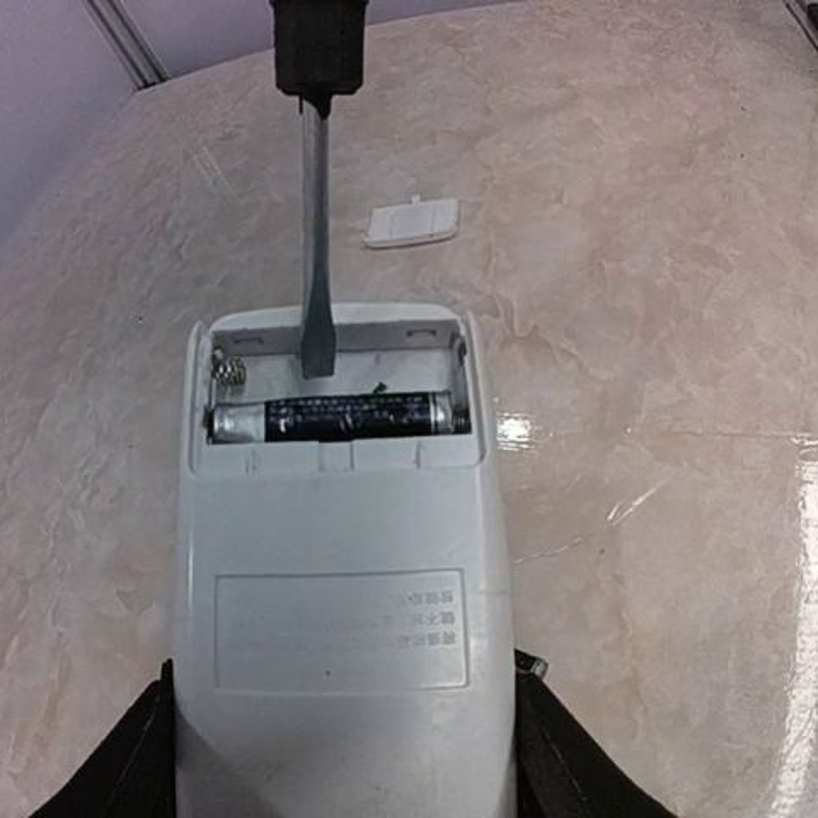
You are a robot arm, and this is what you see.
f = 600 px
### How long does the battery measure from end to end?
45 millimeters.

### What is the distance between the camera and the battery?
104 millimeters.

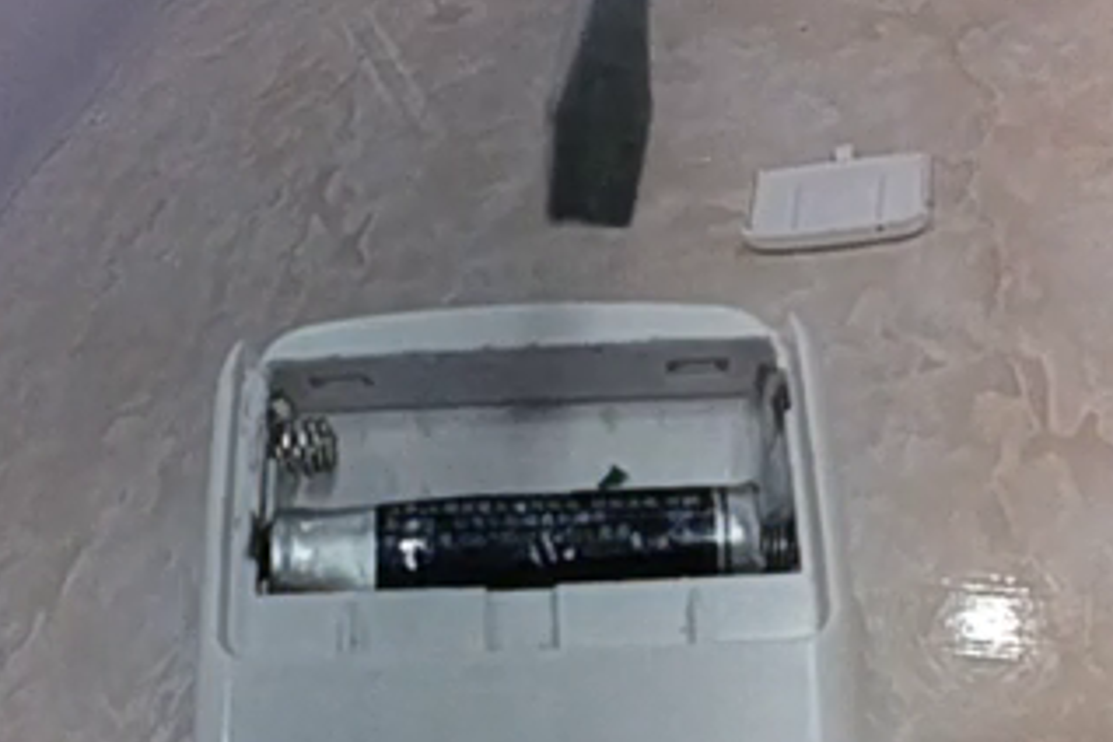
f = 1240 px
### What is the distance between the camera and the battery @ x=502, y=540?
104 millimeters.

